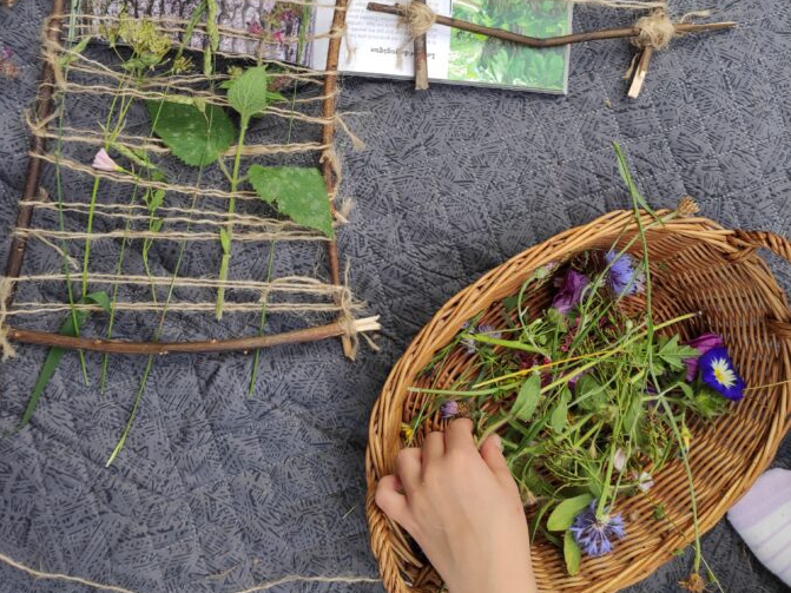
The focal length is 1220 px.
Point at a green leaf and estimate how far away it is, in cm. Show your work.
Location: (59, 353)
Endpoints: (18, 429), (98, 290)
Size in pixels = √((98 - 18)² + (429 - 290)²) = 160 px
True size ≈ 12.7 cm
Distance from the camera = focal length × true size / size in pixels = 1220 × 12.7 / 160 = 96.8 cm
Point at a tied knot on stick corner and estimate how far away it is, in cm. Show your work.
Location: (0, 320)
Endpoints: (1, 356), (4, 277)
Size in pixels = √((4 - 1)² + (356 - 277)²) = 79 px
True size ≈ 6.0 cm
Distance from the camera = focal length × true size / size in pixels = 1220 × 6.0 / 79 = 92.7 cm
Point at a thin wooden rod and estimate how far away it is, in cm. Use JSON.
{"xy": [30, 169], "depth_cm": 94.1}
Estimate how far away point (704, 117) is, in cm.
98.9
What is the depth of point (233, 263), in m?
0.977
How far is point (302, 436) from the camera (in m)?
0.971
